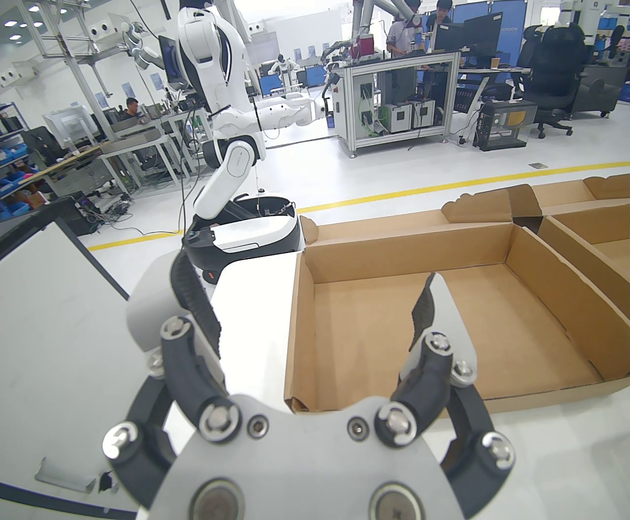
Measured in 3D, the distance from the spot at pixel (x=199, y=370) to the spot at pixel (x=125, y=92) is 6.0 m.
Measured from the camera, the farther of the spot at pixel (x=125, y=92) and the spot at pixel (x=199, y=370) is the spot at pixel (x=125, y=92).
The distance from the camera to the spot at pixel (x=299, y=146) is 3.4 m.
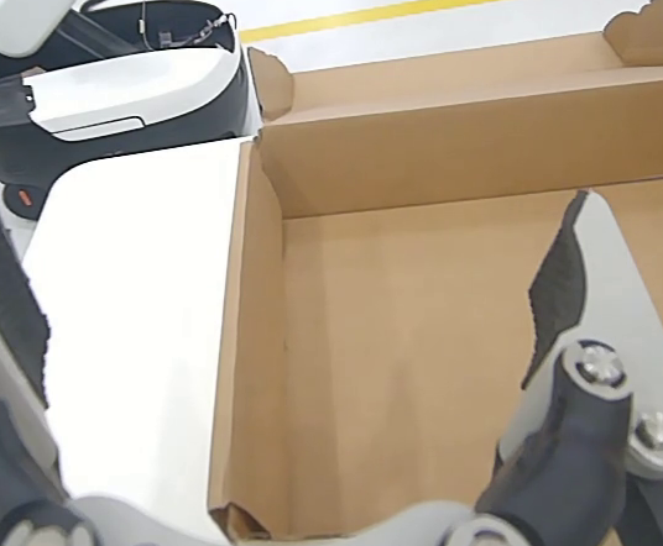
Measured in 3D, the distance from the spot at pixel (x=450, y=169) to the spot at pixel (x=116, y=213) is 0.2 m.
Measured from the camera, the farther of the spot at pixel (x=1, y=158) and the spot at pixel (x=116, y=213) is the spot at pixel (x=1, y=158).
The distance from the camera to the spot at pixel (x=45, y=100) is 1.2 m.
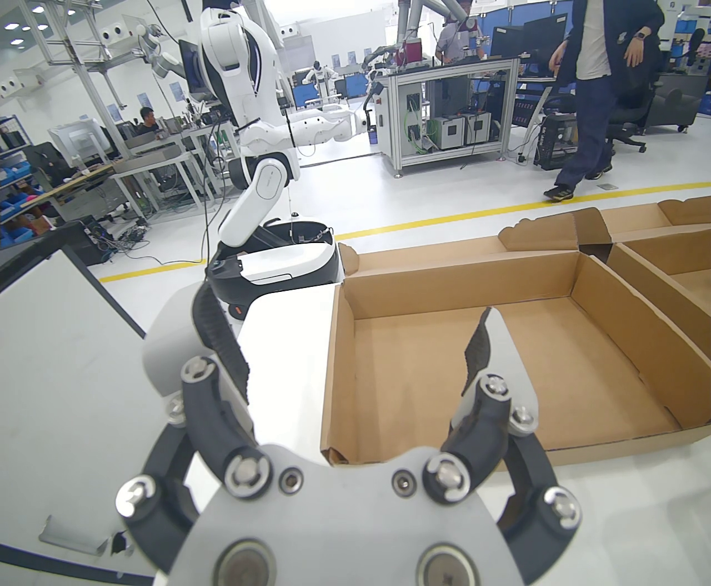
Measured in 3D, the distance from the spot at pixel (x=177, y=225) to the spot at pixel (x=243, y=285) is 2.1 m.
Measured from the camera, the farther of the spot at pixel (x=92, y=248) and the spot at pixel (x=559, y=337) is the spot at pixel (x=92, y=248).
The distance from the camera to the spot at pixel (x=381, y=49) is 3.1 m.
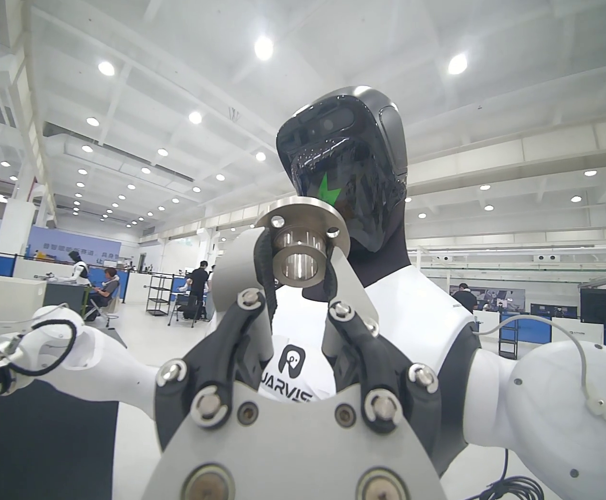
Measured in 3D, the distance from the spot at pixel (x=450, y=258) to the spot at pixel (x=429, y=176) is 2.9 m.
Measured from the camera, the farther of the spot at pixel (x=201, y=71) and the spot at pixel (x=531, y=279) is the spot at pixel (x=531, y=279).
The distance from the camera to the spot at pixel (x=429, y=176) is 6.2 m.
